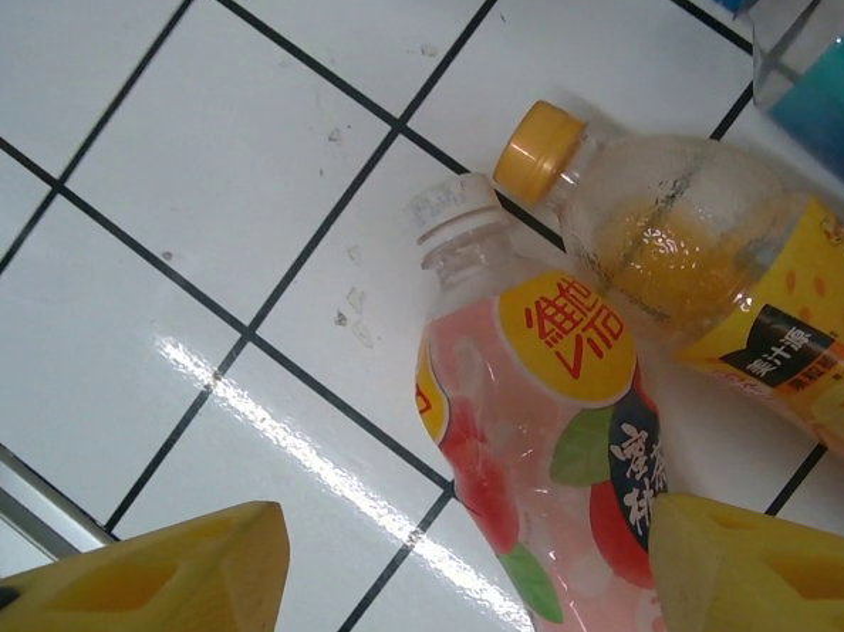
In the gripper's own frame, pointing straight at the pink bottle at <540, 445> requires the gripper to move down.
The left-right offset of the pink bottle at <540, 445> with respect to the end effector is 21 millimeters to the right.
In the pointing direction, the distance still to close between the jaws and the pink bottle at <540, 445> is 51 millimeters.
